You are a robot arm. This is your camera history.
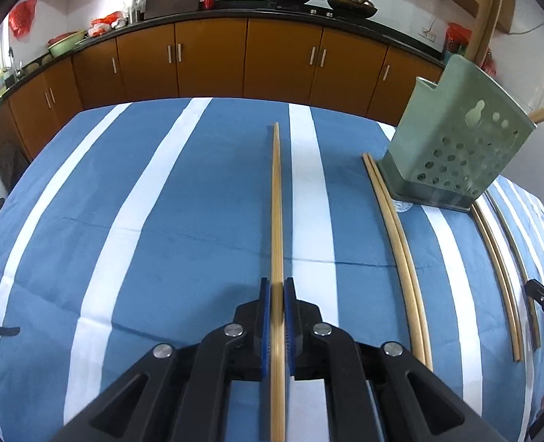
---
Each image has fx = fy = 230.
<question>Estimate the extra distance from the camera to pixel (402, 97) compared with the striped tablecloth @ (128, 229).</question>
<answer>38.7 inches.</answer>
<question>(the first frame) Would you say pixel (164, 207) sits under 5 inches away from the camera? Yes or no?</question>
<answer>No.</answer>
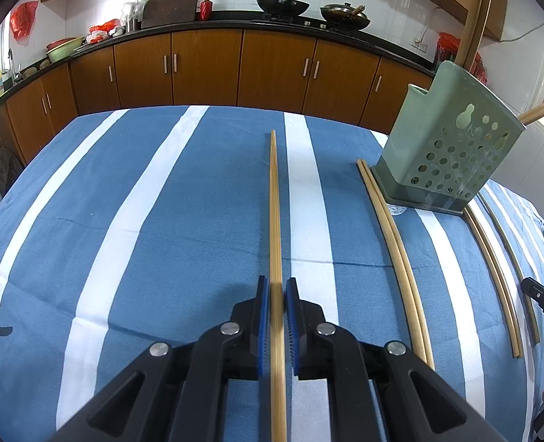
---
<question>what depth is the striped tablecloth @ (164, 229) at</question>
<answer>5.8 inches.</answer>
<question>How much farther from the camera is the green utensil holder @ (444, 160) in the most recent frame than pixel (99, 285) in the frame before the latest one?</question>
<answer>1.8 inches.</answer>
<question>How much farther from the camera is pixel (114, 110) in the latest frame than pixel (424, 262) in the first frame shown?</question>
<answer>37.1 inches.</answer>
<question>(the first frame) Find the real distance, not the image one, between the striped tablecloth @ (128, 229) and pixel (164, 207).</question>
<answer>1.3 inches.</answer>
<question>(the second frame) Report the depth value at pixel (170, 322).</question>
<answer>4.2 inches.</answer>
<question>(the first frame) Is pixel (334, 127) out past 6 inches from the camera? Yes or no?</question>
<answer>Yes.</answer>
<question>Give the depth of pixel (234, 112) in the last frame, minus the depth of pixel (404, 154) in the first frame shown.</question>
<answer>4.0 inches.</answer>
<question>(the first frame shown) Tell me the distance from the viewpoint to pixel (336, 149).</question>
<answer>8.9 inches.</answer>
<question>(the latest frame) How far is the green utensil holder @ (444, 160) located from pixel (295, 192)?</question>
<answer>5.6 inches.</answer>
